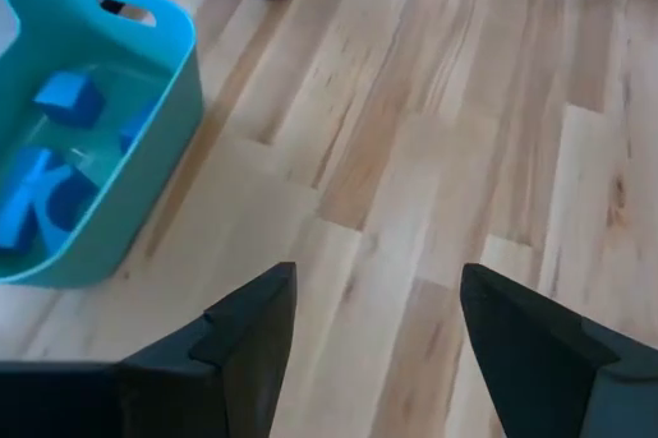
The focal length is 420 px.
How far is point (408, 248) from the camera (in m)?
0.299
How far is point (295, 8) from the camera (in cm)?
38.1
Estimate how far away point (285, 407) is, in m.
0.255
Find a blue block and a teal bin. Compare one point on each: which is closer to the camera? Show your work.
Blue block: at (69, 98), depth ≈ 29.5 cm
Teal bin: at (134, 55), depth ≈ 32.9 cm
Compare the depths: 29.5 < 32.9
Closer: blue block
